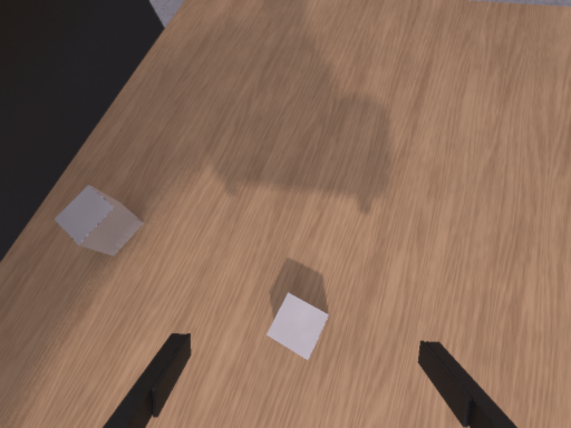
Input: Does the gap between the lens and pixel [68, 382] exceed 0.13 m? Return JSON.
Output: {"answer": true}
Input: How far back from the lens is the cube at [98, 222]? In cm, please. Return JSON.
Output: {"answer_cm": 26.9}
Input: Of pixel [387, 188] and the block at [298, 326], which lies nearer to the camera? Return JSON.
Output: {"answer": "block at [298, 326]"}
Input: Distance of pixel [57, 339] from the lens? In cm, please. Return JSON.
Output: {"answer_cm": 28.1}
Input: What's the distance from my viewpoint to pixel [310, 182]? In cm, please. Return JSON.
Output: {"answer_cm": 30.3}
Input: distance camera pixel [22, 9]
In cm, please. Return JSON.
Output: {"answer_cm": 39.2}
